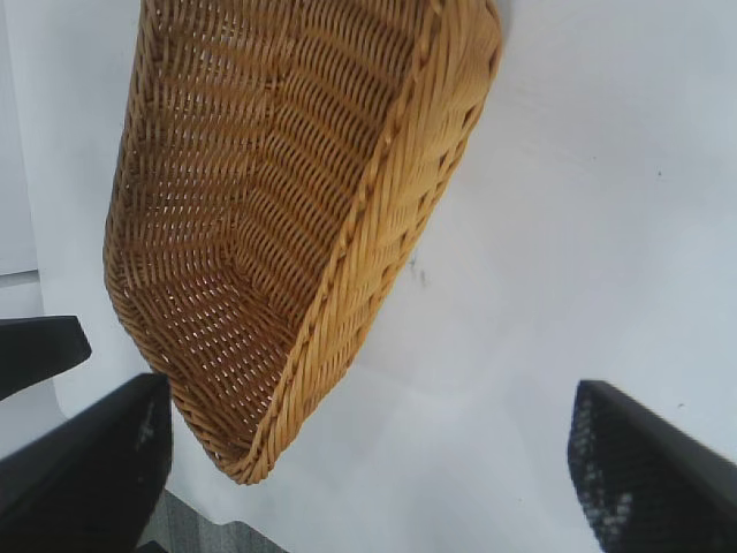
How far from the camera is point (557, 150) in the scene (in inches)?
9.94

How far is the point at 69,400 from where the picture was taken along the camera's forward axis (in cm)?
66.7

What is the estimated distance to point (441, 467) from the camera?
12.39 inches

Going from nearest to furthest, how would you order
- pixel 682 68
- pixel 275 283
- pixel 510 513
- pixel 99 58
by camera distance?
pixel 682 68 → pixel 510 513 → pixel 275 283 → pixel 99 58

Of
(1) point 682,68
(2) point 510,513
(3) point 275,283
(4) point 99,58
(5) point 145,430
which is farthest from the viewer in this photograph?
(4) point 99,58

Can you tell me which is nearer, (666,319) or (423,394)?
(666,319)

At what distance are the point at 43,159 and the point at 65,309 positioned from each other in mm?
158

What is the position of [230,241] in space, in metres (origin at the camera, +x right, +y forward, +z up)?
(-0.097, 0.405, 0.015)

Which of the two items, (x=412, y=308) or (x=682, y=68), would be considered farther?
(x=412, y=308)

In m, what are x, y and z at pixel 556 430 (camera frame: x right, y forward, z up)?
(0.084, 0.270, -0.076)

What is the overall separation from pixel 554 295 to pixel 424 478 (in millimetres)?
132

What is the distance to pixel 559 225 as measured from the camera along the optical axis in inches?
10.08

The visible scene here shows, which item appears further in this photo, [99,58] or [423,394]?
[99,58]

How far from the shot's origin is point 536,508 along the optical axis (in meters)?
0.283

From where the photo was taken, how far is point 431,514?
32.6cm

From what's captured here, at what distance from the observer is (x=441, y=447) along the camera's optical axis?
0.311 meters

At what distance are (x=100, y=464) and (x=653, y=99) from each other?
22.3 cm

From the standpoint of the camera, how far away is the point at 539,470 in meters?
0.279

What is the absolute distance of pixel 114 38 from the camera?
492mm

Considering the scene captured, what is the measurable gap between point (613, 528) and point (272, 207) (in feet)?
0.991

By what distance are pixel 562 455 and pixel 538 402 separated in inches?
1.00

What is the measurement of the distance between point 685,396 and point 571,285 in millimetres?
61

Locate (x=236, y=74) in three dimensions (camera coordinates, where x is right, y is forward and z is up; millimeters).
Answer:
(-77, 338, 108)
